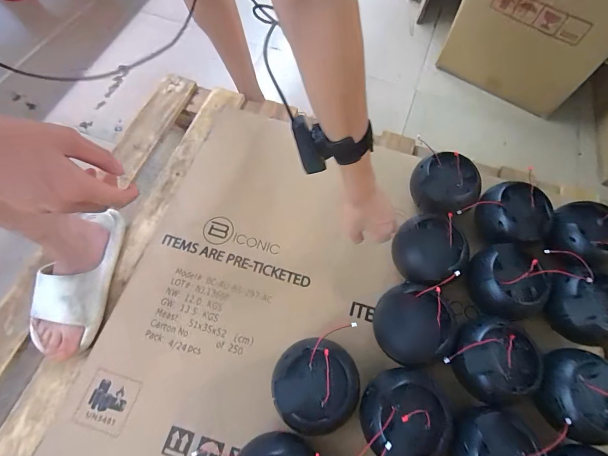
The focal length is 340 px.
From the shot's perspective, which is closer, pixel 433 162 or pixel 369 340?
pixel 369 340

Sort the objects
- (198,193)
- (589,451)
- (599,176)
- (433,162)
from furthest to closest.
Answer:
(599,176)
(198,193)
(433,162)
(589,451)

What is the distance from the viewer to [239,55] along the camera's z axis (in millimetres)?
756

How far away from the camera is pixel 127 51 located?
1069mm

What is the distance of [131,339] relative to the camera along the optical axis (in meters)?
0.59

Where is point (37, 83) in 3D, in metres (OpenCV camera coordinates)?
(-0.702, -0.380, 0.919)

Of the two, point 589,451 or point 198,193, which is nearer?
point 589,451

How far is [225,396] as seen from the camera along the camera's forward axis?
0.55 metres

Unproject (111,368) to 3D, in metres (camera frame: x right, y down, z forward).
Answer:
(-0.319, 0.233, 0.576)

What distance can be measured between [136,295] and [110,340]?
82 millimetres

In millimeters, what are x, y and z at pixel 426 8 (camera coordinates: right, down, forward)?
(421, -754, 1134)

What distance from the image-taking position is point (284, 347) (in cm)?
58.9

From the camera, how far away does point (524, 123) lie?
1041 millimetres

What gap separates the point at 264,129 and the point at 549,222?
23.62 inches

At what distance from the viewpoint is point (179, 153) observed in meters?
0.76

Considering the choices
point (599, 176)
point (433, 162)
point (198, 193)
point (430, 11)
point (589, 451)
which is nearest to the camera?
point (589, 451)

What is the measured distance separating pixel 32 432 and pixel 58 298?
207mm

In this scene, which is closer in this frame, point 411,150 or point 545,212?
point 545,212

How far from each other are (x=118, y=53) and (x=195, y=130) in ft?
1.68

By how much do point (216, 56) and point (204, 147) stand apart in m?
0.51

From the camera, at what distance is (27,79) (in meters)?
0.90

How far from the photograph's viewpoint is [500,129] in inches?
39.13

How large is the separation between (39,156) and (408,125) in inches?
36.68
